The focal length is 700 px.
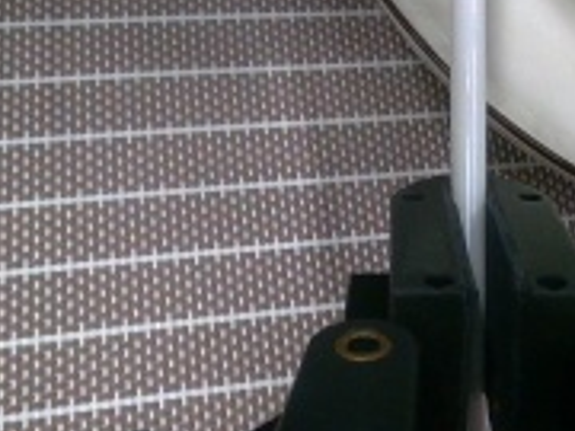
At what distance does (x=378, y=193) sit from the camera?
14.0cm

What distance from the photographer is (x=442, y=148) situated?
0.144 m

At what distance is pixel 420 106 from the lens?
0.478 ft

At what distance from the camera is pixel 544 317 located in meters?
0.064

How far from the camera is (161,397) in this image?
129 mm

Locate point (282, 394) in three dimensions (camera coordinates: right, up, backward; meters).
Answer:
(0.000, -0.033, -0.129)

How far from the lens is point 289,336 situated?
13.2 cm

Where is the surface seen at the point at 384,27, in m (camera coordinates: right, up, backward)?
(0.022, 0.041, -0.151)

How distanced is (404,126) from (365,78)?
13 millimetres

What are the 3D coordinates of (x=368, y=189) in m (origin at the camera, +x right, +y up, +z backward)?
(0.017, 0.005, -0.140)

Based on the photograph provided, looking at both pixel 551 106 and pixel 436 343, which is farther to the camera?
pixel 551 106

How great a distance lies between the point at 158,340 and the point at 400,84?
71mm

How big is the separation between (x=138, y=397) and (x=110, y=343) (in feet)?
0.036

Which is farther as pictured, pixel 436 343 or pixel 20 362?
pixel 20 362

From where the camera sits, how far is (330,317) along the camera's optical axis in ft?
0.436

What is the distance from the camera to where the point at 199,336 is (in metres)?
0.132

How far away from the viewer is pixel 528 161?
14.3 cm

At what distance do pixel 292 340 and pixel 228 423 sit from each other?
0.060ft

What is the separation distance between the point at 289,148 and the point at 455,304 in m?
0.082

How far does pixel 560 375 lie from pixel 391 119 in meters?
0.088
